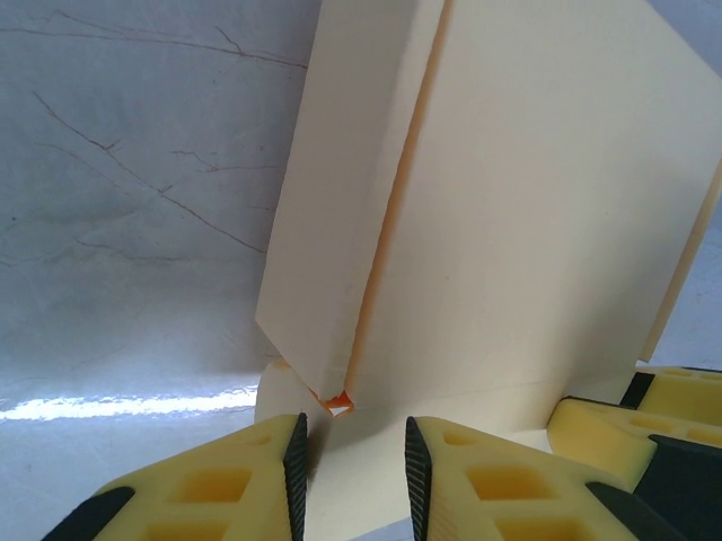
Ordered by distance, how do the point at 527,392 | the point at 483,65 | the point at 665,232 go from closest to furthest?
the point at 483,65, the point at 527,392, the point at 665,232

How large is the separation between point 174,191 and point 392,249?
5.7 centimetres

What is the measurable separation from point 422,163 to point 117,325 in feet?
0.273

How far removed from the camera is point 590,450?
0.414ft

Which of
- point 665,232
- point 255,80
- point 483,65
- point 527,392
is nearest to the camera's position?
point 483,65

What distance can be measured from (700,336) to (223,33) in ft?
1.142

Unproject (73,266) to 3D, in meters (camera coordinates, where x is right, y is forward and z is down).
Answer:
(-0.065, 0.102, -0.001)

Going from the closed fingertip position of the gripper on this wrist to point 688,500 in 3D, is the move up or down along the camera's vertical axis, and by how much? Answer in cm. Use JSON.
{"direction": "down", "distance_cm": 1.9}

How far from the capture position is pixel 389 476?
0.367ft

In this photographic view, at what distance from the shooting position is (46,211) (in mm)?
96

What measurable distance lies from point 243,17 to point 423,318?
0.277 feet

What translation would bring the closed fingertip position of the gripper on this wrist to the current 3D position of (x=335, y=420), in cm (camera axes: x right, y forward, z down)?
(-0.5, 0.3, -0.3)

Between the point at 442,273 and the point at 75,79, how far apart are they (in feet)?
0.295

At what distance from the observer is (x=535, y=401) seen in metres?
0.138

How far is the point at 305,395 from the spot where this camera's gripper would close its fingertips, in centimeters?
1.7

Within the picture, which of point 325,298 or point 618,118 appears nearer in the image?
point 325,298

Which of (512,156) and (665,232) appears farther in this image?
(665,232)

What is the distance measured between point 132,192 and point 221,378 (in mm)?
57

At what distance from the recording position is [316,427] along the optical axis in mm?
99

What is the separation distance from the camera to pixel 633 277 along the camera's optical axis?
0.152 m

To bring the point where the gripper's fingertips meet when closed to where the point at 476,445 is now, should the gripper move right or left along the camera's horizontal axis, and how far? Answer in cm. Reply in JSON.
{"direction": "right", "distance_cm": 2.0}

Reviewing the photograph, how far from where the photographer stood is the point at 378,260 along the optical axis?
9.1 centimetres

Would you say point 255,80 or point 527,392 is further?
point 527,392

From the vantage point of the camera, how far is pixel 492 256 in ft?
0.357

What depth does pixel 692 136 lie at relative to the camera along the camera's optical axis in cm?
14.7

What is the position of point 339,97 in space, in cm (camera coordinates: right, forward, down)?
(-0.3, 9.8, -3.9)

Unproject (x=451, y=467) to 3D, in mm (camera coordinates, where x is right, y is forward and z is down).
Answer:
(15, 66, 29)
